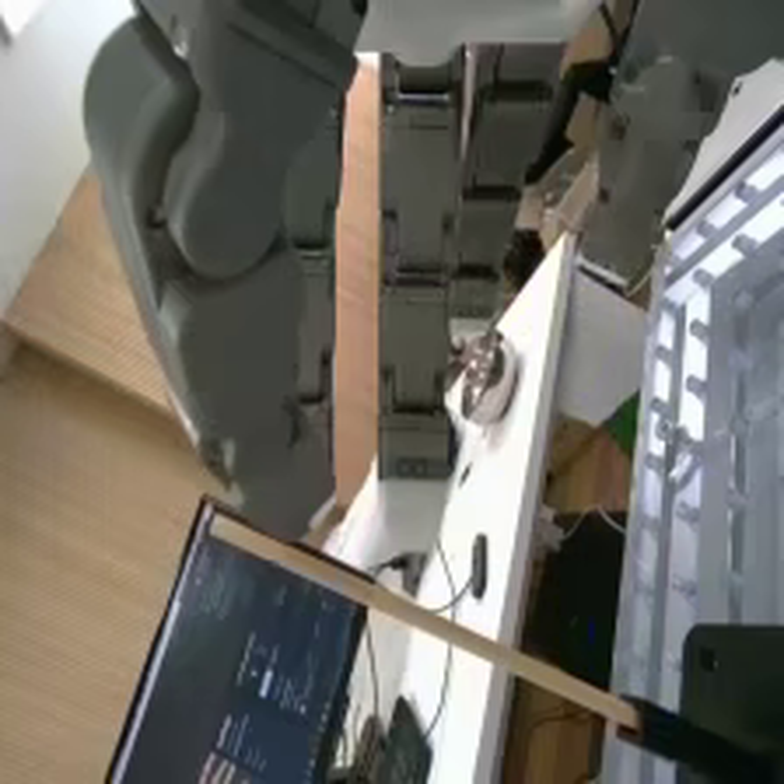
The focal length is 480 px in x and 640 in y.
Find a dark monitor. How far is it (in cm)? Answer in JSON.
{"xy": [250, 666], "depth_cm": 77.8}
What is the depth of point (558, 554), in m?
0.921
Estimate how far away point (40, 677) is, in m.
2.125
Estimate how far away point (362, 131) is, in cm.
317.6
